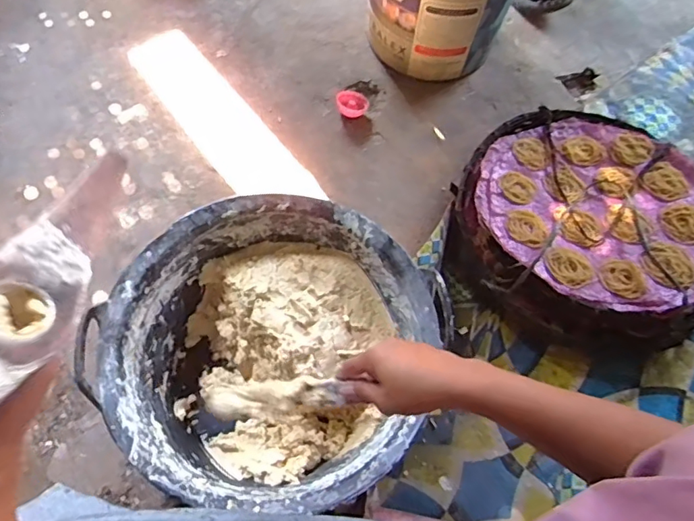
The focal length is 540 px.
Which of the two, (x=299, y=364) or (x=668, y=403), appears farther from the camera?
(x=668, y=403)

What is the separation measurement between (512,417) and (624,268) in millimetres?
471

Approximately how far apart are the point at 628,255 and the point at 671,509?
663 mm

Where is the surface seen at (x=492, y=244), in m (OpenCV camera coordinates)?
(0.233, -0.025, 0.865)

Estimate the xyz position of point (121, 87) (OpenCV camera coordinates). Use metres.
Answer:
(-0.438, -0.336, 1.036)

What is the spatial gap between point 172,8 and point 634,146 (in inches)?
38.05

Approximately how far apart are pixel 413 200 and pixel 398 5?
353 mm

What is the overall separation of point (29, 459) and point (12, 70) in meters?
0.758

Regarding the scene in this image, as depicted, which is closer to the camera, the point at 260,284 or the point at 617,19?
the point at 260,284

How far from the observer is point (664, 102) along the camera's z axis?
1112 mm

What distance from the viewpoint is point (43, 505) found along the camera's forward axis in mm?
559

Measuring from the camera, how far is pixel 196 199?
0.949 meters

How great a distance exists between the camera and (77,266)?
1.144ft

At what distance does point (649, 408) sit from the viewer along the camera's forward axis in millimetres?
842

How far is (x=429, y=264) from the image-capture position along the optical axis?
0.824m

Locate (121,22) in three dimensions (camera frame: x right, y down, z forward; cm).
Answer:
(-47.7, -50.2, 112.6)

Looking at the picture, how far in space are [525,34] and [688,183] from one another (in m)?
0.476

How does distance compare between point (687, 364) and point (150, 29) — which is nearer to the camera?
point (687, 364)

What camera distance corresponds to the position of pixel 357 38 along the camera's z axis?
3.759 ft

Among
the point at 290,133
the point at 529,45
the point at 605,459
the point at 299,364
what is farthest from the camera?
the point at 529,45

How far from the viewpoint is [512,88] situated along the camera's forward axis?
1.132m

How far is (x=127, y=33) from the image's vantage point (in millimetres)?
1115

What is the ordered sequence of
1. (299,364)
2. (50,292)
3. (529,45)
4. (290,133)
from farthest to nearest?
(529,45), (290,133), (299,364), (50,292)
